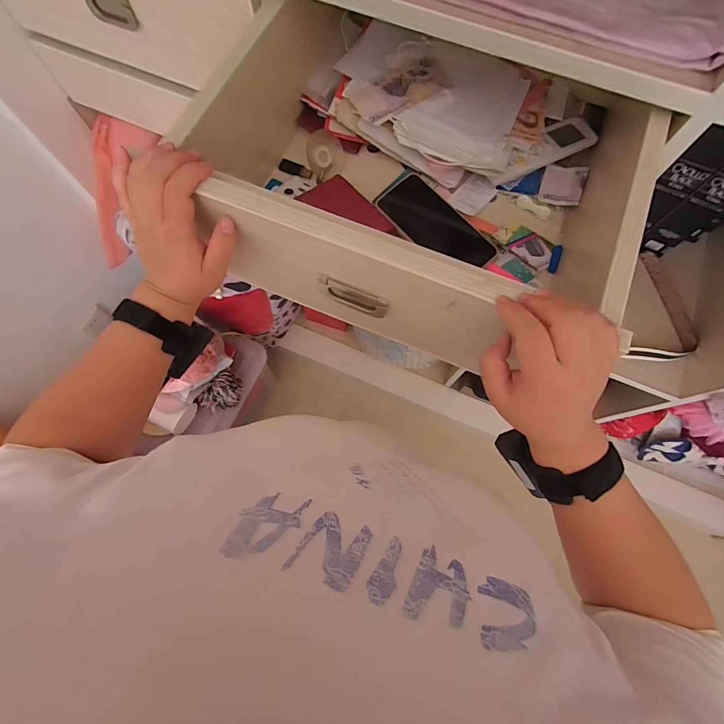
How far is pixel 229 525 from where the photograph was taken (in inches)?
7.51

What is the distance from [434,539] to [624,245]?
0.288m

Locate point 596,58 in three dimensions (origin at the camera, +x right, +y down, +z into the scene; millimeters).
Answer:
(220, -284, 336)

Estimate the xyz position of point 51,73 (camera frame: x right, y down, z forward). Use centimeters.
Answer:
(-54.7, -50.7, 64.6)

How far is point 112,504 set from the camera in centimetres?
19.3

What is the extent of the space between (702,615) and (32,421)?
0.564 metres

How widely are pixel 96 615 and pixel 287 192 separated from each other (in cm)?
46.2

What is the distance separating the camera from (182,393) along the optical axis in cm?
93.1

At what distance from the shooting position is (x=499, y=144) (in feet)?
1.482

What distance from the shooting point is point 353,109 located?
459 mm

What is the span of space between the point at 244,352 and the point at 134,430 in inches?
30.01

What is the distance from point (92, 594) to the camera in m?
0.149

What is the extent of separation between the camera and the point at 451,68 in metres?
0.476

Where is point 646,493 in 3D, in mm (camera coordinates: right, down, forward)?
(1084, 504, 1306)

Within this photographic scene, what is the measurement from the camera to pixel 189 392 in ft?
3.053

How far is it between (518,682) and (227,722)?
0.443 feet

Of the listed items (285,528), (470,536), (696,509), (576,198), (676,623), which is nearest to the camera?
(285,528)

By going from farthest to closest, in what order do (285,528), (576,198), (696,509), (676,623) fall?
(696,509)
(576,198)
(676,623)
(285,528)

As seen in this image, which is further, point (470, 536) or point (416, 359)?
point (416, 359)

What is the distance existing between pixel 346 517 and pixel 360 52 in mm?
568

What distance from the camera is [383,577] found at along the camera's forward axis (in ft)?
0.618

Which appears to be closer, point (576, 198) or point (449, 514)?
point (449, 514)

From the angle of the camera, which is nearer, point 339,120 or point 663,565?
point 663,565
